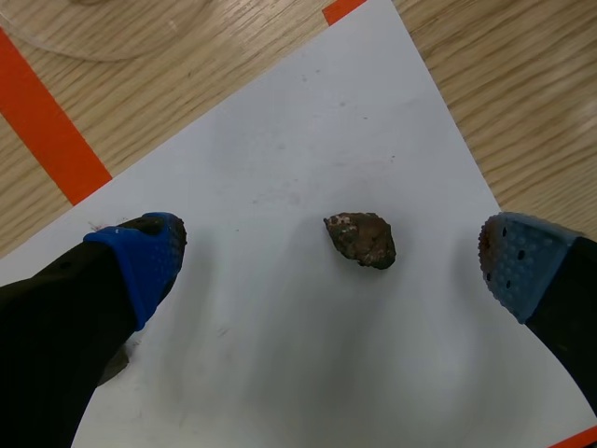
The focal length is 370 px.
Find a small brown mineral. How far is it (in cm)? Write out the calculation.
Location: (362, 238)
Edge pixels: (332, 241), (393, 241)
Apparent size = 393 − 332 = 61 px
Physical size ≈ 2.1 cm
Distance = focal length × physical size ÷ apparent size = 370 × 2.1 ÷ 61 = 12.7 cm
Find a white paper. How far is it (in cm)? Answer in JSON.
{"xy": [308, 112], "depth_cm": 13.0}
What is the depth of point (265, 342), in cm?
15.1
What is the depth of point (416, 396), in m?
0.157
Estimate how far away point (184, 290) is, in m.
0.146
